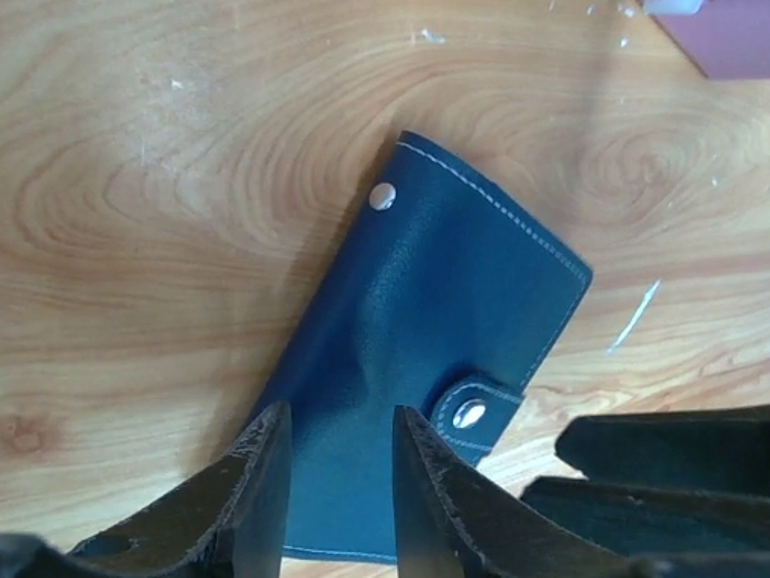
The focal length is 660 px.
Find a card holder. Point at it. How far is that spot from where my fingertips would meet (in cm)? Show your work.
Where the fingertips would meet: at (340, 420), depth ≈ 14.9 cm
Card holder: at (453, 287), depth ≈ 16.0 cm
Ahead = object depth - fingertip depth = 16.0 - 14.9 = 1.1 cm
Right of the fingertips ≈ 2.8 cm
Down from the fingertips ≈ -3.1 cm
Straight-line distance = √(ahead² + right² + down²) = √(1.1² + 2.8² + (-3.1)²) = 4.3 cm
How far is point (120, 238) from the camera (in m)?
0.131
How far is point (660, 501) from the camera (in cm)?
13.1
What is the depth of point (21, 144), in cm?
11.4
